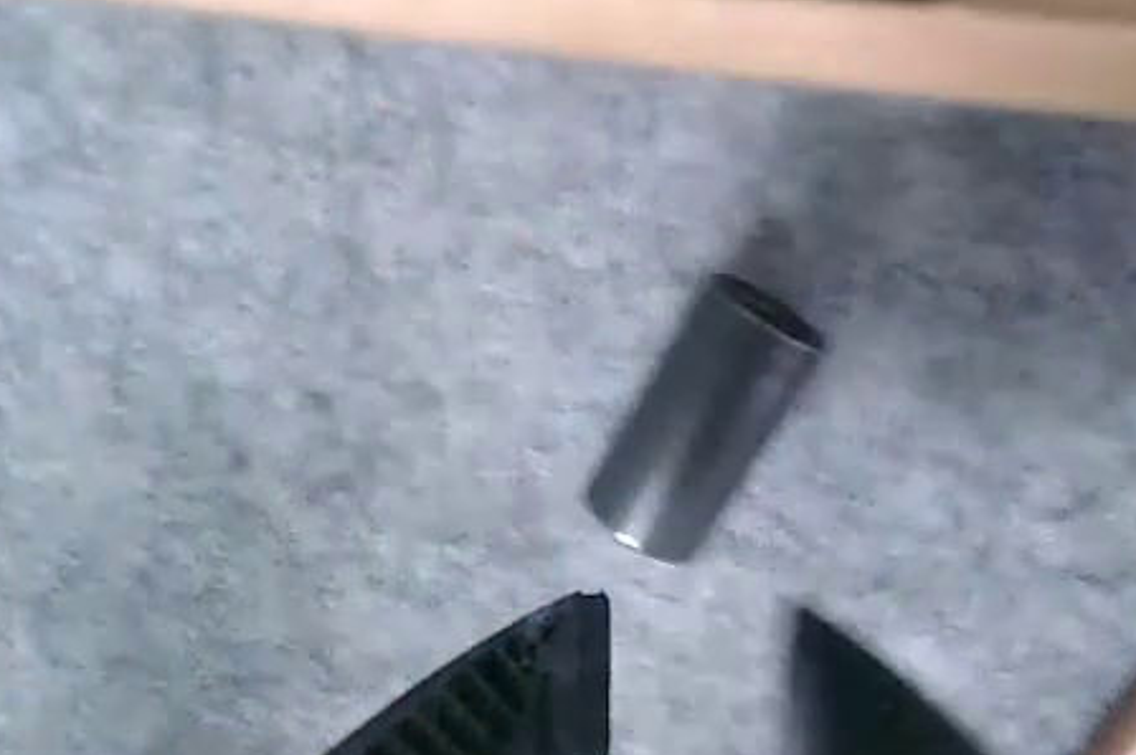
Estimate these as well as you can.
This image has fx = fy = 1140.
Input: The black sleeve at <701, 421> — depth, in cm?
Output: about 14.0 cm
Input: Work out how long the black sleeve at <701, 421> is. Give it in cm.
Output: about 3.7 cm
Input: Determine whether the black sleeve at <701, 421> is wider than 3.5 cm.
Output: no
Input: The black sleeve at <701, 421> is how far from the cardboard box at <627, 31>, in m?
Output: about 0.068 m
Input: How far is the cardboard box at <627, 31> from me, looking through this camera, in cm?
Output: about 7.6 cm
